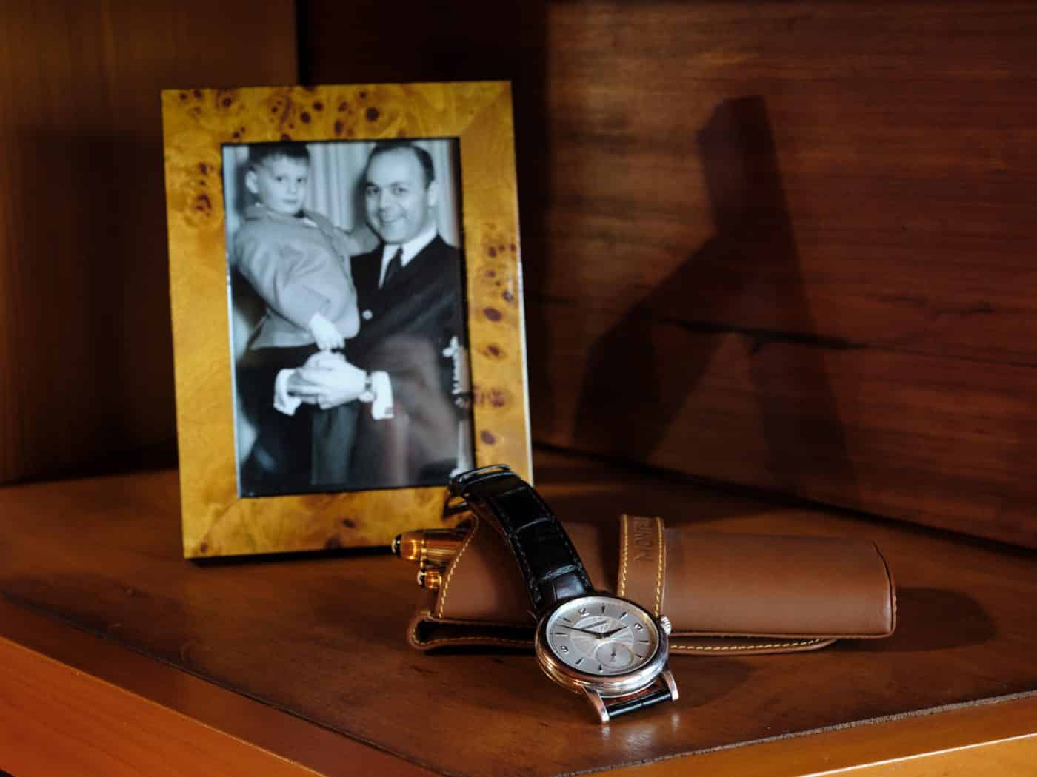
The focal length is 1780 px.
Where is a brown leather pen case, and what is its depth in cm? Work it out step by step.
Position in the image: (677, 590)
Endpoints: (424, 590), (893, 590)
Size in the image = 893 - 424 = 469 px
Actual size ≈ 15.9 cm
Depth = focal length * actual size / size in the image = 1780 * 15.9 / 469 = 60.3 cm
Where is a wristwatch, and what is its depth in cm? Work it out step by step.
Position in the image: (572, 603)
Endpoints: (474, 471), (648, 704)
Size in the image = sqrt((648 - 474)^2 + (704 - 471)^2) = 291 px
Actual size ≈ 9.5 cm
Depth = focal length * actual size / size in the image = 1780 * 9.5 / 291 = 58.1 cm
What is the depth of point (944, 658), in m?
0.61
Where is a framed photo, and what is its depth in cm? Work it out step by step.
Position in the image: (340, 305)
Endpoints: (315, 546), (361, 86)
Size in the image = sqrt((361 - 315)^2 + (546 - 86)^2) = 462 px
Actual size ≈ 18.4 cm
Depth = focal length * actual size / size in the image = 1780 * 18.4 / 462 = 70.9 cm
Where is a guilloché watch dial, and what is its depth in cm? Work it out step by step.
Position in the image: (601, 635)
Endpoints: (547, 629), (658, 642)
Size in the image = sqrt((658 - 547)^2 + (642 - 629)^2) = 112 px
Actual size ≈ 3.6 cm
Depth = focal length * actual size / size in the image = 1780 * 3.6 / 112 = 57.2 cm
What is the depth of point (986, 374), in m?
0.71
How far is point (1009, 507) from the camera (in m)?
0.72
